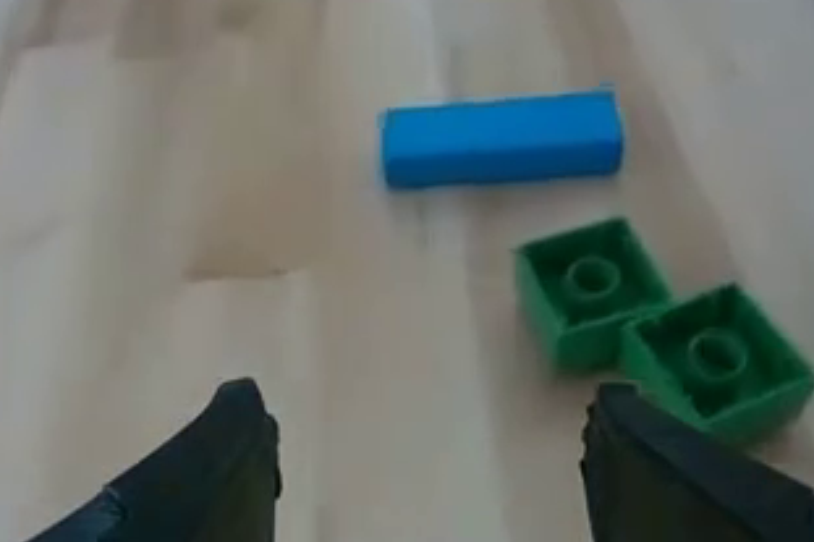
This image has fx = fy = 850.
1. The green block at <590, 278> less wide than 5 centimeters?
yes
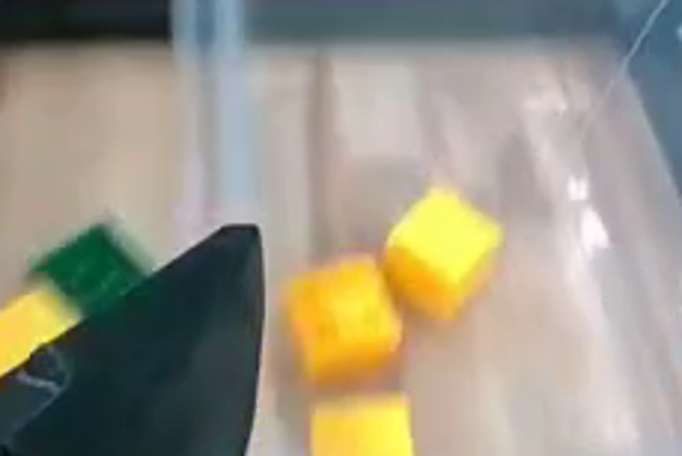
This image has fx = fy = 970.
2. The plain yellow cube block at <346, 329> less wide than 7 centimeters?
yes
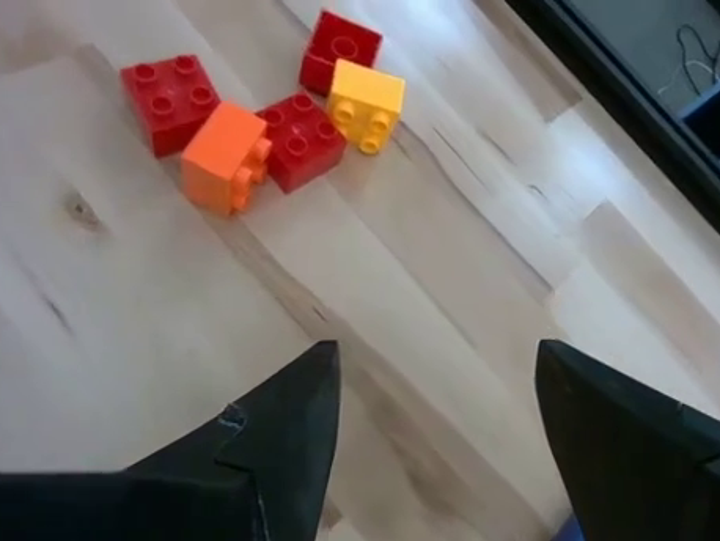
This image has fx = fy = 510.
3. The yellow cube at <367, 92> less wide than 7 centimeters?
yes
